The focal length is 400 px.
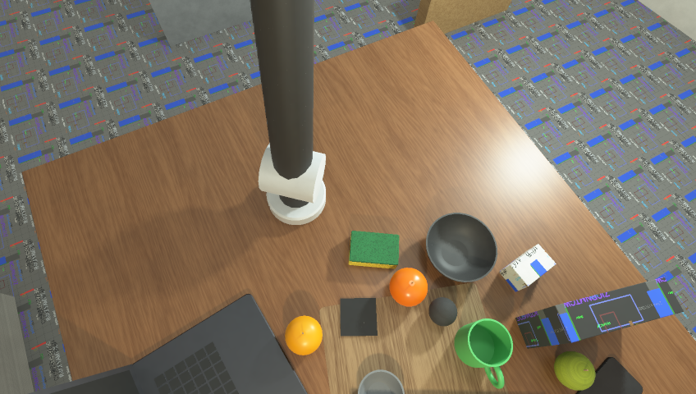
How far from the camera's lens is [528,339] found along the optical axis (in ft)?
2.45

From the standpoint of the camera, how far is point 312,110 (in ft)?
1.97

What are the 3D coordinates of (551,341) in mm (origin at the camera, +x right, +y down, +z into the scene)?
(346, 245, 676)

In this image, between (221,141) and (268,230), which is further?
(221,141)

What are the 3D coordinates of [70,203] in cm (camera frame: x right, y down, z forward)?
(-57.8, 1.5, 82.9)

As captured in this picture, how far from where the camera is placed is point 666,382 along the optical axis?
0.75 meters

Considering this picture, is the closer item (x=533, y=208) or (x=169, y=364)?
(x=169, y=364)

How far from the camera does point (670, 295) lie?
663mm

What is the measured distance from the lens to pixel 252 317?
29.31 inches

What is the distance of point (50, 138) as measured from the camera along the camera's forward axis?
1.61m

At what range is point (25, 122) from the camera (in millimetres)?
1635

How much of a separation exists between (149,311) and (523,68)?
1.87 meters

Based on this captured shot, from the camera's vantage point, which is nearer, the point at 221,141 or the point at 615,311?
the point at 615,311

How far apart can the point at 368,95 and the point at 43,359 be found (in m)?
1.32

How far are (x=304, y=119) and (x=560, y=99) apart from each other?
5.453 ft

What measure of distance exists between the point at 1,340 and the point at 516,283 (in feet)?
4.82

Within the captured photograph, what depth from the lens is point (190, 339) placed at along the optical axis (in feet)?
2.37

